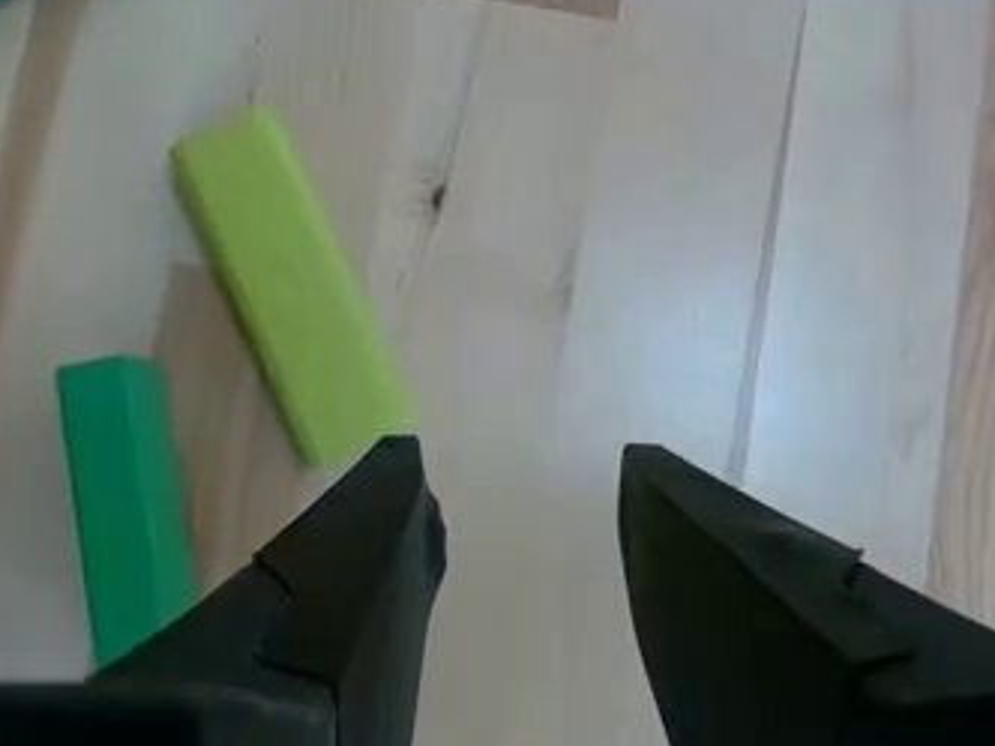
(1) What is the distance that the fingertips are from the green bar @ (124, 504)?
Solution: 102 millimetres
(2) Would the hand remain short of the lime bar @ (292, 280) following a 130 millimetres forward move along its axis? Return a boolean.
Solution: false
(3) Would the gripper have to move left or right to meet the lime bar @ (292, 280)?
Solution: left
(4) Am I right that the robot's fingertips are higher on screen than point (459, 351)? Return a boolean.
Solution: false
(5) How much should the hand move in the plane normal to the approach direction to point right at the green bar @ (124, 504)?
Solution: left by 69 millimetres, then down by 41 millimetres
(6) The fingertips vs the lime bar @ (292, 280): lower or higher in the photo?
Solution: lower
